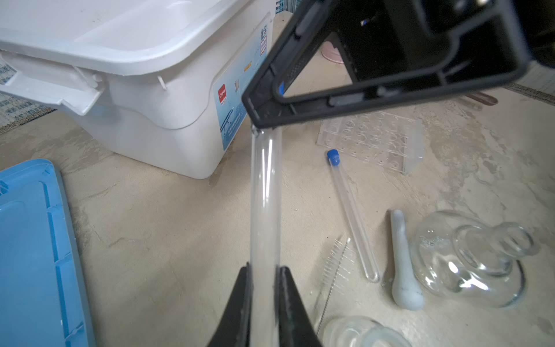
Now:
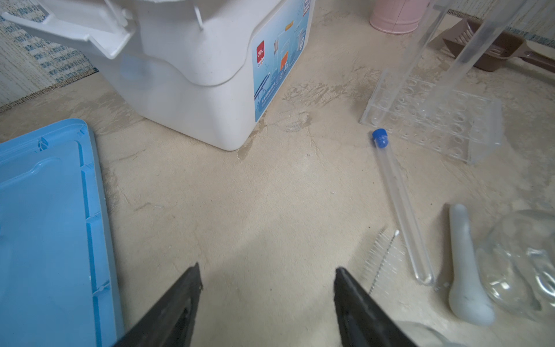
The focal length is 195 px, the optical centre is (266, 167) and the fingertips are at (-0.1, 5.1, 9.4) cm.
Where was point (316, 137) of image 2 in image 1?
[280, 160]
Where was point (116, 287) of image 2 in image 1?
[90, 328]
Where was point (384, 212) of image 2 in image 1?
[339, 223]
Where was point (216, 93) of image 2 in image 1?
[182, 133]
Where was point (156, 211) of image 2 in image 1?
[130, 245]
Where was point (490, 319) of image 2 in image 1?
[420, 304]
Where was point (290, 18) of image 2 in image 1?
[248, 60]
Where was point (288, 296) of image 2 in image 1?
[258, 310]
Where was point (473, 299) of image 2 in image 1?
[408, 289]
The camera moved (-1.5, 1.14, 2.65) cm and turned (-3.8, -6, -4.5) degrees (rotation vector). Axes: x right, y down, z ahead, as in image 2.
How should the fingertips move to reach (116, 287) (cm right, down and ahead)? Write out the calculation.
In image 1: (90, 328)
Lens distortion: small
Corrected for the turn = (90, 328) rotated by (3.8, 6, 4.5) degrees = (121, 284)
Shift in x = 121 − 116 = 5 px, too small to triangulate
Depth by eye ≈ 17.7 cm
Right of the camera ≈ -13.7 cm
Down from the camera ≈ 10.3 cm
From the fingertips = (right, down, depth) − fingertips = (-13.7, 10.3, 17.7) − (-0.1, 5.1, 9.4) = (-13.6, 5.2, 8.3) cm
Between the fingers? no
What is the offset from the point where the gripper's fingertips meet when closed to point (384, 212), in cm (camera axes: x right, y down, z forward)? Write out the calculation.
In image 1: (339, 223)
Lens distortion: small
Corrected for the turn = (339, 223) rotated by (3.8, 6, 4.5) degrees = (357, 218)
Shift in x = 357 − 384 = -27 px
Pixels from centre = 357 − 266 = 91 px
Depth = (focal length × move right − pixels from centre × move ahead) ÷ shift = (195 × (-1.5) − 91 × 2.65) ÷ (-27) = (-292.5 − 241.15) ÷ (-27) = -533.65 ÷ (-27) = 19.8 cm
Right of the camera ≈ 12.1 cm
Down from the camera ≈ 4.3 cm
From the fingertips = (right, down, depth) − fingertips = (12.1, 4.3, 19.8) − (-0.1, 5.1, 9.4) = (12.2, -0.8, 10.4) cm
Between the fingers? no
